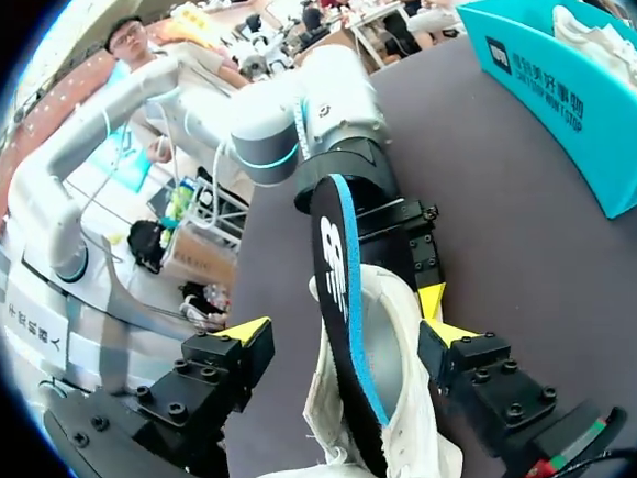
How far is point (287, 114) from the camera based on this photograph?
260 mm

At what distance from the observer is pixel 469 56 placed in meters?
0.297

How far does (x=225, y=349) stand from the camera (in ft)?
0.247

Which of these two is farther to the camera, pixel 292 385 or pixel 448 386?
pixel 292 385

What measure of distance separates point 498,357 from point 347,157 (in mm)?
163

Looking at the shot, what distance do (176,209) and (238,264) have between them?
1558 mm

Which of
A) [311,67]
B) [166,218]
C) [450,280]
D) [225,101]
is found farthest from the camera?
[166,218]

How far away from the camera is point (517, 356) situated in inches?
4.83

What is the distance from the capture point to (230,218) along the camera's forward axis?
2013 mm

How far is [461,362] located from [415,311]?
0.094 metres

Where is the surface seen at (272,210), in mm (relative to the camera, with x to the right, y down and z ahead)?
(-103, -63, 511)

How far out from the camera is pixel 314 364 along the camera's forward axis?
26.8 cm

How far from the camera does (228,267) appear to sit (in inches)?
81.29

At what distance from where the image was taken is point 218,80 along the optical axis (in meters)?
0.752

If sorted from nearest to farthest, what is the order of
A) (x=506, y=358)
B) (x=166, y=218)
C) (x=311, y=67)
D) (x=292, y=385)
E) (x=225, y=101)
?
(x=506, y=358) → (x=311, y=67) → (x=292, y=385) → (x=225, y=101) → (x=166, y=218)

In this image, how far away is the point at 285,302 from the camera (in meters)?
0.356

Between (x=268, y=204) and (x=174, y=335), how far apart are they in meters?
0.550

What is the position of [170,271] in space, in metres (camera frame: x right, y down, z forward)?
(-1.350, 0.294, 1.775)

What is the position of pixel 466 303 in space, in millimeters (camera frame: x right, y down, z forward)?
(137, 62, 180)

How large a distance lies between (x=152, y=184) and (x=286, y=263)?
196.8 centimetres

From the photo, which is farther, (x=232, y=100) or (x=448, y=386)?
(x=232, y=100)

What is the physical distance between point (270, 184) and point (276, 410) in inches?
14.21
